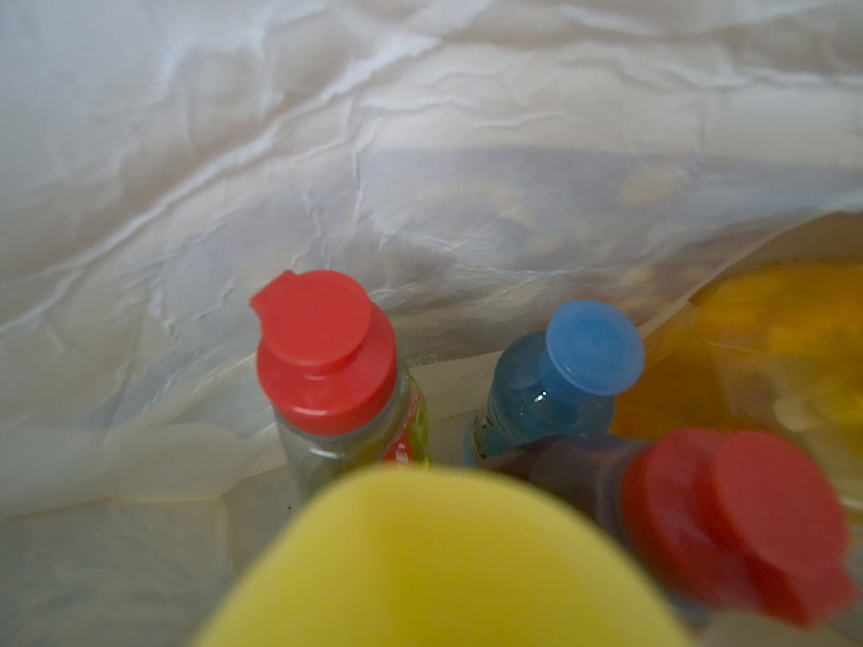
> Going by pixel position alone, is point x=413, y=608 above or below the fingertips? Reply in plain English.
In the photo, point x=413, y=608 is below the fingertips.
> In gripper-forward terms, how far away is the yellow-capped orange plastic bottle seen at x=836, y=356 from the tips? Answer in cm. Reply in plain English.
About 2.3 centimeters.
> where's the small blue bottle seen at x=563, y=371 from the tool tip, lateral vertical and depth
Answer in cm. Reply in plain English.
To get to the small blue bottle seen at x=563, y=371: 3.8 centimeters to the right, 2.0 centimeters up and 3.9 centimeters forward.
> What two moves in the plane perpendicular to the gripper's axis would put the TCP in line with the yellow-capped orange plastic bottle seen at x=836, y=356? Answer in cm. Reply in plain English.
To center the yellow-capped orange plastic bottle seen at x=836, y=356 on the tool axis, the gripper moves 10.6 centimeters to the right and 3.6 centimeters up.
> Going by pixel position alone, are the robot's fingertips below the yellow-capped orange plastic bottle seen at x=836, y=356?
Yes.
